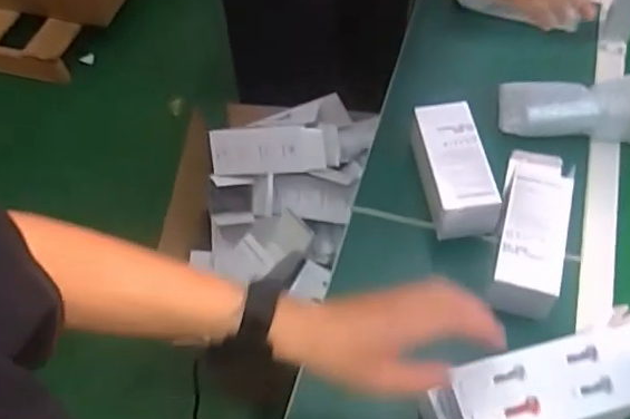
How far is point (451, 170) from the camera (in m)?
0.791
